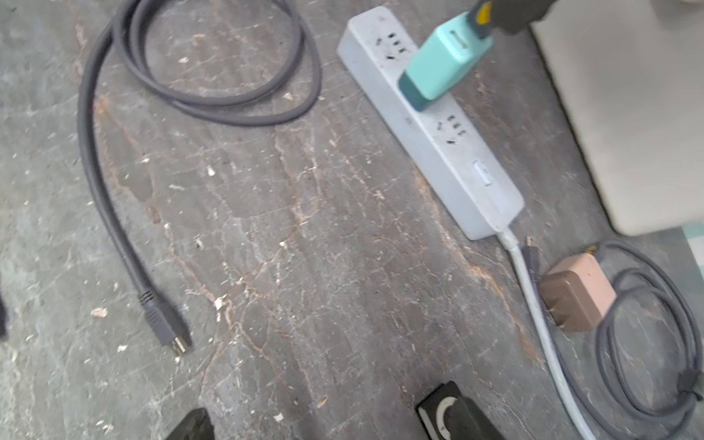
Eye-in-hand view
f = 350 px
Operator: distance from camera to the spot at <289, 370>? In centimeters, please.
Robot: 18
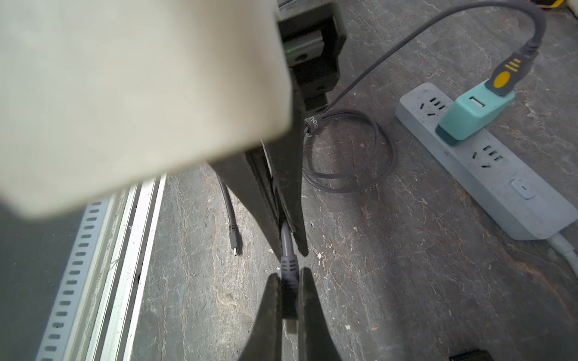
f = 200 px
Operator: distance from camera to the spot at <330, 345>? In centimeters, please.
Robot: 6
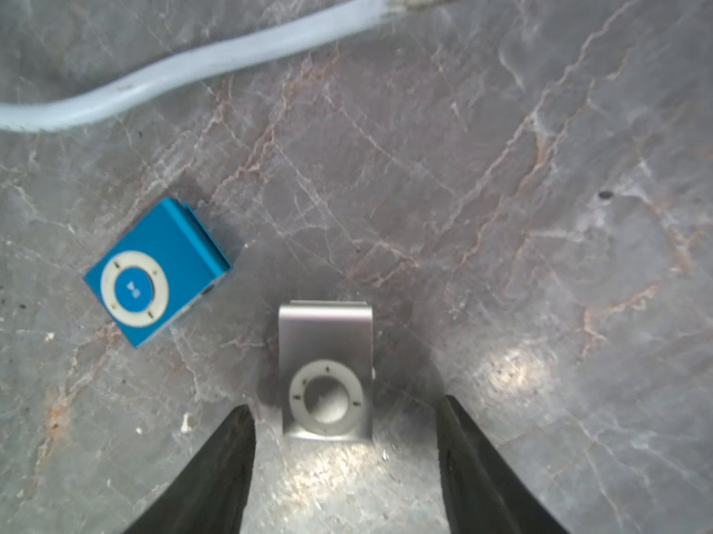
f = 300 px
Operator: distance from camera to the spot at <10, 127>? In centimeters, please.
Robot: 8
